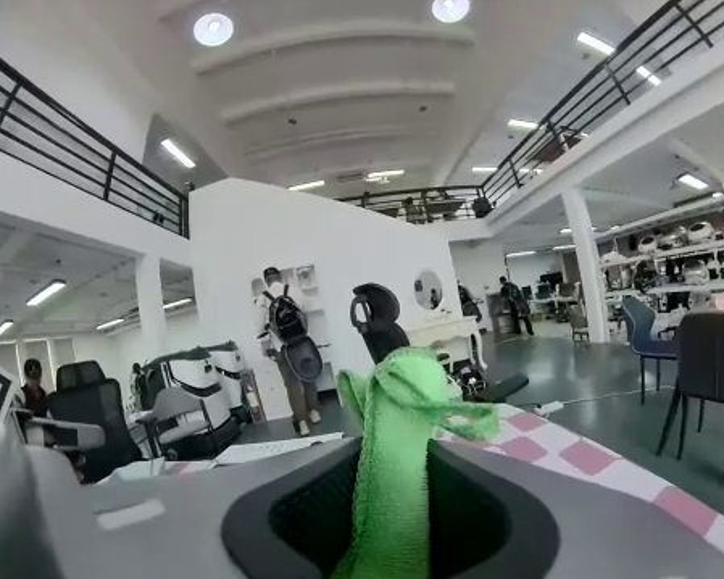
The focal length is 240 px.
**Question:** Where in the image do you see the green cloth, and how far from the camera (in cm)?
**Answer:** (392, 484), 8 centimetres

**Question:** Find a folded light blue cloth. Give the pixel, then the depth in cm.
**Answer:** There isn't a folded light blue cloth in this view.

